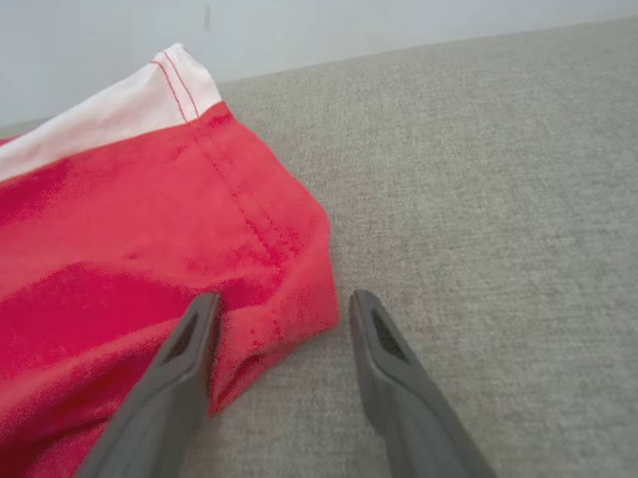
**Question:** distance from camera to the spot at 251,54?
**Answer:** 0.396m

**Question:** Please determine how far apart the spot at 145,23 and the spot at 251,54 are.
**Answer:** 0.095m

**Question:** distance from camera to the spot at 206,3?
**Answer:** 0.372m

